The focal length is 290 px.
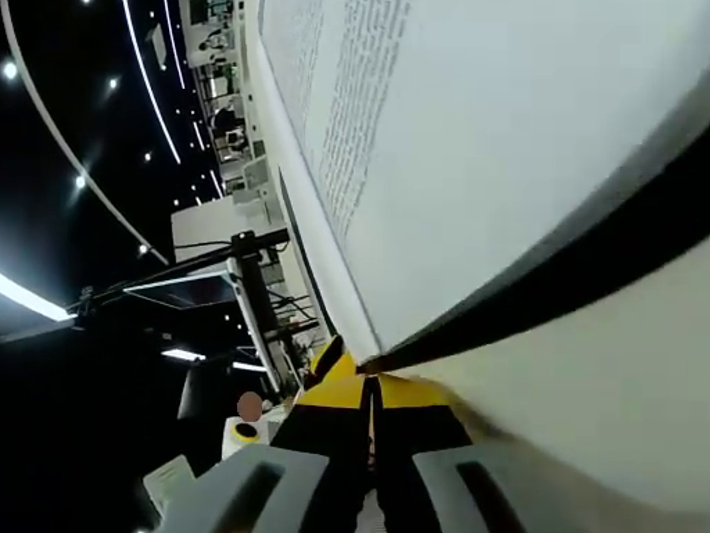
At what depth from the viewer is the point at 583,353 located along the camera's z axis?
0.116 feet

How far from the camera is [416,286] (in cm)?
6.9

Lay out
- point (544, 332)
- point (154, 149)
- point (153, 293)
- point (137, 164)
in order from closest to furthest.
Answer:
point (544, 332)
point (153, 293)
point (137, 164)
point (154, 149)

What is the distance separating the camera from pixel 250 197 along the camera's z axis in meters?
3.59

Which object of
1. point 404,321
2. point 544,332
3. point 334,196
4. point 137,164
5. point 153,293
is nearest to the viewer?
point 544,332

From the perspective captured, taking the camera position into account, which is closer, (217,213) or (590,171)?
(590,171)

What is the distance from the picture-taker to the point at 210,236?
4.20m

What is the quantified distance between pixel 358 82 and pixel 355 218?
1.82 inches

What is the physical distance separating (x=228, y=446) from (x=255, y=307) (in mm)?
339

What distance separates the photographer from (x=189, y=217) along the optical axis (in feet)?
14.08

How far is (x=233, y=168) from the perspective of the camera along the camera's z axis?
5077 mm

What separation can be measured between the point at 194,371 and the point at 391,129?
1.94 m

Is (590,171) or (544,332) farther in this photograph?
(544,332)

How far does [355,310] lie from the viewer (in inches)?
5.71

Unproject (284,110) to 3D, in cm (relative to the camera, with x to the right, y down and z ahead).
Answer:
(-4.8, -10.4, 17.3)

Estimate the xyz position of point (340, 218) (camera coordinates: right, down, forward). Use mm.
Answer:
(-6, -19, 115)

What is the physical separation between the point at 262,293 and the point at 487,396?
600mm

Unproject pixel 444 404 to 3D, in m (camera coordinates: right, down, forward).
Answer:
(0.029, 0.046, 0.086)

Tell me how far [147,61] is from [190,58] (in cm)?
98.7

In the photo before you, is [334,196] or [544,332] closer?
[544,332]

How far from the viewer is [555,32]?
0.052ft

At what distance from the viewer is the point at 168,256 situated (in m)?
4.12

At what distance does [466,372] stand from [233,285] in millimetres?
502
